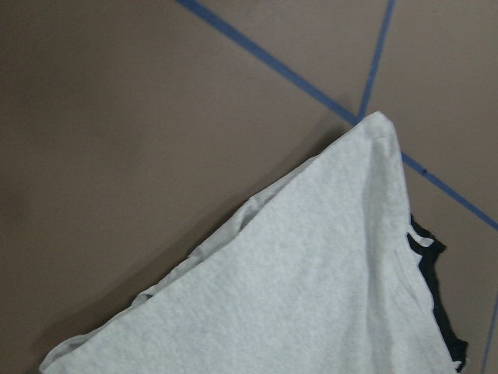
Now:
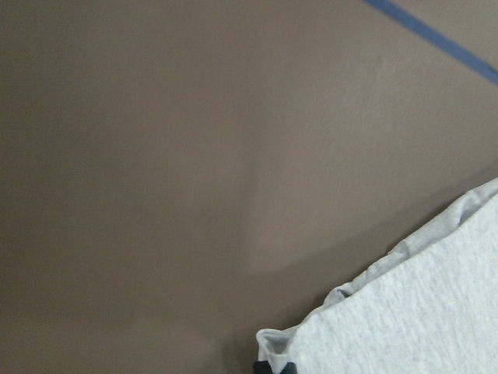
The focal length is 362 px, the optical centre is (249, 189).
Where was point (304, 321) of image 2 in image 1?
[111, 323]
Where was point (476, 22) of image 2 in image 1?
[236, 87]
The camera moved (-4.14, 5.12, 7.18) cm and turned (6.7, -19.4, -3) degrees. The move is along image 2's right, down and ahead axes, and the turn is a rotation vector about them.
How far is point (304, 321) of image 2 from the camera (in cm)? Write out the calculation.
Same point in image 1: (111, 323)
Lens distortion: small
Corrected for the turn = (111, 323) rotated by (-6.7, 19.4, 3) degrees = (229, 358)
Shift in x = 229 - 304 = -75 px
Pixels from centre = 229 - 249 = -20 px
Depth = (focal length × move right - pixels from centre × move ahead) / shift = (362 × (-4.14) - (-20) × 7.18) / (-75) = (-1498.68 - (-143.6)) / (-75) = -1355.08 / (-75) = 18.1 cm
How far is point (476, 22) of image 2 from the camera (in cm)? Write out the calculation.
Same point in image 1: (236, 87)
Lens distortion: small
Corrected for the turn = (236, 87) rotated by (-6.7, 19.4, 3) degrees = (365, 131)
Shift in x = 365 - 476 = -111 px
Pixels from centre = 365 - 249 = 116 px
Depth = (focal length × move right - pixels from centre × move ahead) / shift = (362 × (-4.14) - 116 × 7.18) / (-111) = (-1498.68 - 832.88) / (-111) = -2331.56 / (-111) = 21.0 cm
